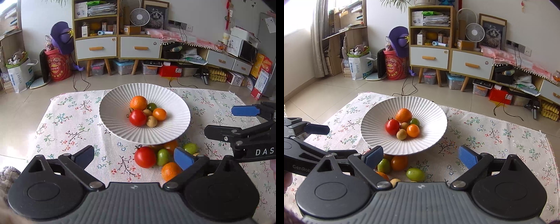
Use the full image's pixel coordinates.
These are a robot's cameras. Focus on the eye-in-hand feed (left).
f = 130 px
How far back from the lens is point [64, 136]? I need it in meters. It's roughly 0.258 m from the lens.
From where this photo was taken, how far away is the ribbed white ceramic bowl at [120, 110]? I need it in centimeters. The ribbed white ceramic bowl at [120, 110] sits about 30.0 cm away.
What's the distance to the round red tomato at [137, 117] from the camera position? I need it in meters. Somewhere near 0.265 m.
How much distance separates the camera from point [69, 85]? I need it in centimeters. Around 101.4 cm.
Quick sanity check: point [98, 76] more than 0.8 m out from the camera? Yes
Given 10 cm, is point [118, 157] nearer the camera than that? No
